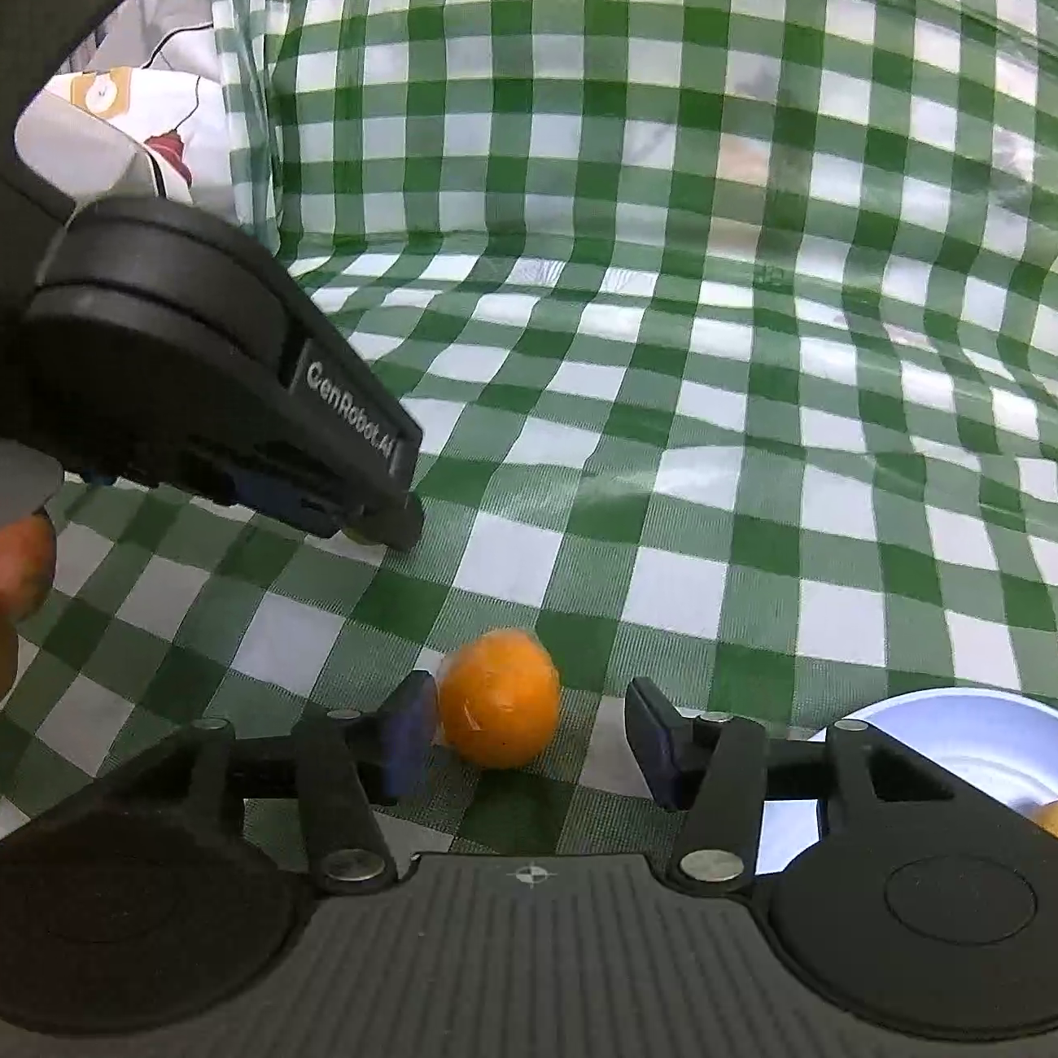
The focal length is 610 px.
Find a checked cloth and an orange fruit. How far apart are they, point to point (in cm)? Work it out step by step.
Checked cloth: pixel (780, 332), depth ≈ 30.6 cm
Orange fruit: pixel (500, 688), depth ≈ 13.5 cm
Gap in the image plane ≈ 20.9 cm
Depth gap = 30.6 − 13.5 = 17.1 cm
Straight-line distance = √(gap in the image plane² + depth gap²) = √(20.9² + 17.1²) = 27.0 cm
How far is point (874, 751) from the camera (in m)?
0.079
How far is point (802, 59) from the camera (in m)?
0.253
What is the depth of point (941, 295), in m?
0.314
